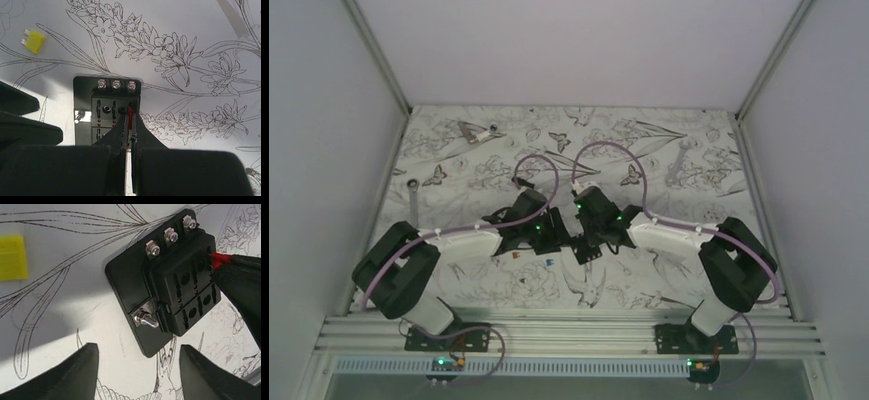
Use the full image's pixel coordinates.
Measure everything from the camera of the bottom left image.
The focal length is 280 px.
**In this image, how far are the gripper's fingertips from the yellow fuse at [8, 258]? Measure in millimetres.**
73 millimetres.

